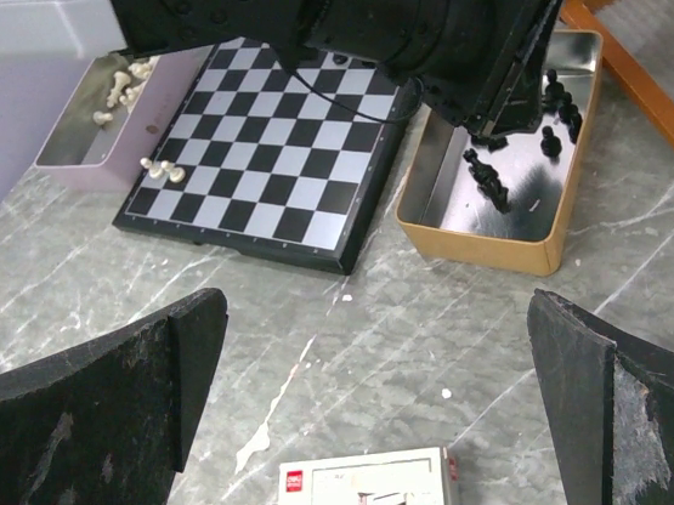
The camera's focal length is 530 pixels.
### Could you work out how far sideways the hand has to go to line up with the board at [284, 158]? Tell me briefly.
Roughly 10.0 centimeters to the left for the board at [284, 158].

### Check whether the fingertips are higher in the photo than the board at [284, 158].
Nope.

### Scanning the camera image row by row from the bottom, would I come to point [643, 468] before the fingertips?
Yep.

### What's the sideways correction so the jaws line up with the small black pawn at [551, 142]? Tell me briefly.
Just about 12.8 centimeters to the right.

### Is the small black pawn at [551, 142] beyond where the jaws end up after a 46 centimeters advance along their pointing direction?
Nope.

